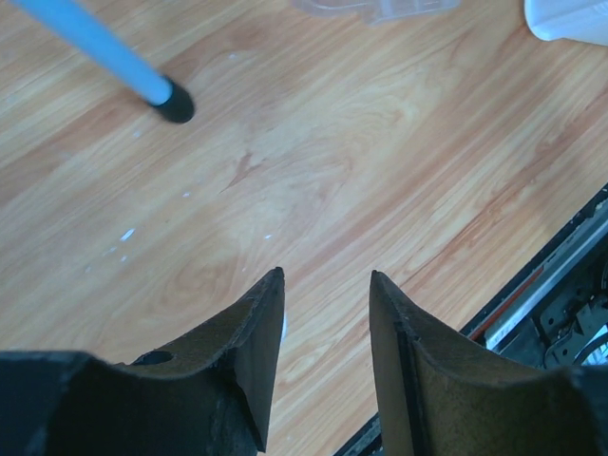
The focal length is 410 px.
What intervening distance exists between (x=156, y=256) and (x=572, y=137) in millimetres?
341

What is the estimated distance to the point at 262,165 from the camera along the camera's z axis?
251 millimetres

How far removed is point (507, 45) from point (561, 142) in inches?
3.82

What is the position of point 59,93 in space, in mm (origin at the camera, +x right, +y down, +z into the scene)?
(-122, -67, 212)

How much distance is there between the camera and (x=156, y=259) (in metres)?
0.238

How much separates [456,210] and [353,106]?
0.113 meters

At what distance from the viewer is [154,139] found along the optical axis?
22.9 cm

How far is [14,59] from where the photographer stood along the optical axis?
0.204 m

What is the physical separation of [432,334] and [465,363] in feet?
0.056

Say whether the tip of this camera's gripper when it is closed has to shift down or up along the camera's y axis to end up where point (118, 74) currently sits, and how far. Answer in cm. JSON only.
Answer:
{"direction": "up", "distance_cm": 8.2}

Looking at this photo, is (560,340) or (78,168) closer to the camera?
(78,168)

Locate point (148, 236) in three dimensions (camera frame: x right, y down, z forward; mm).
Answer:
(-87, 5, 235)

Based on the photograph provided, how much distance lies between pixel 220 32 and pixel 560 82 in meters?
0.273

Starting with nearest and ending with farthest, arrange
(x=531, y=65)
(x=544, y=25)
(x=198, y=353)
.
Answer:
(x=198, y=353) < (x=544, y=25) < (x=531, y=65)

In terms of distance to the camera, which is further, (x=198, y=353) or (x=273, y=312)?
(x=273, y=312)

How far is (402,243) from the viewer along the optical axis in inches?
11.51

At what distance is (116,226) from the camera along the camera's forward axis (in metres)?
0.229

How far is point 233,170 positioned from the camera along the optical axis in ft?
0.806

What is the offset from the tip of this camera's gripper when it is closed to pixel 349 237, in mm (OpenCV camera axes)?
(23, -12, 128)

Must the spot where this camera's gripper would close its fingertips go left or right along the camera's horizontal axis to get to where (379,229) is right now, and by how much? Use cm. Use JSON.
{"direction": "right", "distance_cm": 4.5}

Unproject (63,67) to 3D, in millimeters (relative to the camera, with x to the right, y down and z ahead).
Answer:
(-119, -80, 211)

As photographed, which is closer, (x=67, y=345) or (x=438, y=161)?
(x=67, y=345)

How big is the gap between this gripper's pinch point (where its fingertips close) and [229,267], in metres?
0.117

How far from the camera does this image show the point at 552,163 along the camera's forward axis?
13.07 inches

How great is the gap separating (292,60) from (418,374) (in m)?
0.220

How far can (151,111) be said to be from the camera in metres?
0.227

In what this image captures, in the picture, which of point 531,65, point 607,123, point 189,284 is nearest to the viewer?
point 189,284
